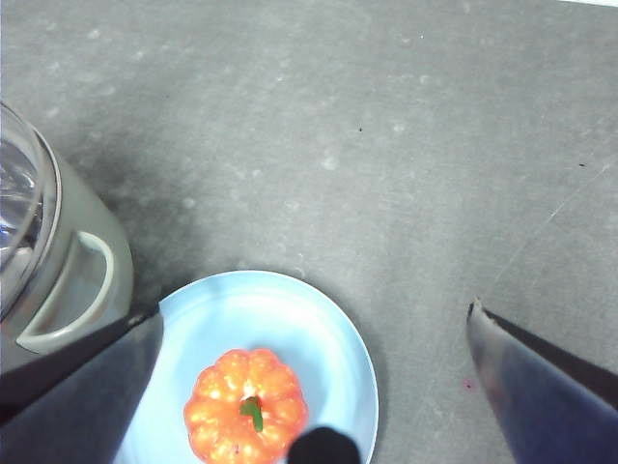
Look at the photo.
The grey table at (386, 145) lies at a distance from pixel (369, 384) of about 25 centimetres.
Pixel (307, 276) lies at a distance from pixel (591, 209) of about 27 centimetres.
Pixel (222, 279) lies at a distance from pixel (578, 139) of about 38 centimetres.
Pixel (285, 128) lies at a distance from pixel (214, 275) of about 19 centimetres.
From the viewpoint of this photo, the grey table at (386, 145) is 45 centimetres away.
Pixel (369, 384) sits 31 centimetres from the camera.
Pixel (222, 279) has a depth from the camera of 35 centimetres.
